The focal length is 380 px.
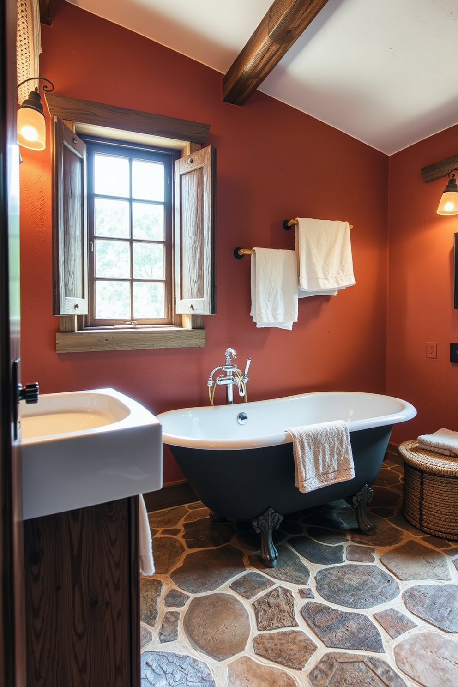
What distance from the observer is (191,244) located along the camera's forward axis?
222 cm

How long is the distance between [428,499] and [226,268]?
5.83ft

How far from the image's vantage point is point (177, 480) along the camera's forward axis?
2373 mm

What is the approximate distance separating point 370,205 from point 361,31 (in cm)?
123

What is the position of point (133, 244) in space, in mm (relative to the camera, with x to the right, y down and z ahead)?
(-591, -611, 2326)

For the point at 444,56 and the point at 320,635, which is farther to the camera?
the point at 444,56

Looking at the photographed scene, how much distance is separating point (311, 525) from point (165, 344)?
1334 mm

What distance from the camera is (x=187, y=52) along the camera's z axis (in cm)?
228

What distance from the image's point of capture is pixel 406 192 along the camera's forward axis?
9.55ft

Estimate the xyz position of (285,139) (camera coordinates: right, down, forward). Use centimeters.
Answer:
(39, -142, 263)

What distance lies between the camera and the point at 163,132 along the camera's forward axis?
2217 millimetres

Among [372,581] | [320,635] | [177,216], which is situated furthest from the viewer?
[177,216]

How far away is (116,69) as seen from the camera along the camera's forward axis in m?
2.13

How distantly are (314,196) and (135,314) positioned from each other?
1.55m

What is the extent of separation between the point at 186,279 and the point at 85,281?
0.57 m

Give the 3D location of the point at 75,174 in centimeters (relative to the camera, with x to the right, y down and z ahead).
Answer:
(-79, -86, 193)

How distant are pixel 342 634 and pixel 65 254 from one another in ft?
6.42

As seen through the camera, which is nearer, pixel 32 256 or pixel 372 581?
pixel 372 581

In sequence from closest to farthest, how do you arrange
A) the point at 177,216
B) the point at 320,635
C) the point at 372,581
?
1. the point at 320,635
2. the point at 372,581
3. the point at 177,216

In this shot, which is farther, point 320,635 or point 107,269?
point 107,269

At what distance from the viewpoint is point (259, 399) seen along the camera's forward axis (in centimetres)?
263

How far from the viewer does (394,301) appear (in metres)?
3.05

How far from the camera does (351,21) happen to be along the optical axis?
6.36ft
